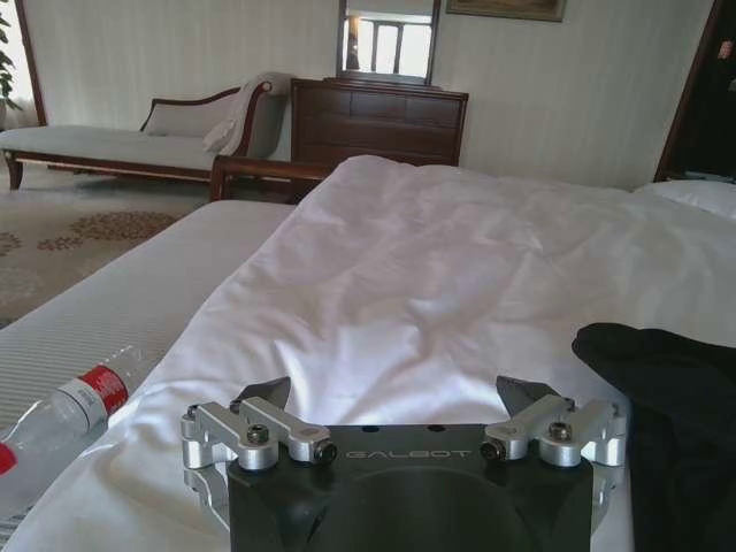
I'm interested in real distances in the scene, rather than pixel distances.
Query: Let me check the distance from the point at [121, 112] to the point at [31, 39].
Result: 2.5 feet.
Query: Let me check the distance from the point at [137, 106] to the point at [461, 53].
Result: 8.2 feet.
Query: Let me check the distance from the point at [40, 181] to the point at [613, 251].
Result: 12.9 feet.
Query: Need the farther of the point at [38, 215] and the point at [461, 53] from the camera.
Result: The point at [461, 53].
Query: Along the viewing direction, how far away is the point at [31, 39]?
Result: 11.1 feet.
Query: How far away from the viewer does the point at [121, 112] sit?
Result: 11.6 feet.
Query: what is distance of the point at [613, 251] to the camera
Result: 2.8 feet.
Query: How far into the scene is the point at [40, 181], counting from the camera?
Result: 11.1 feet.
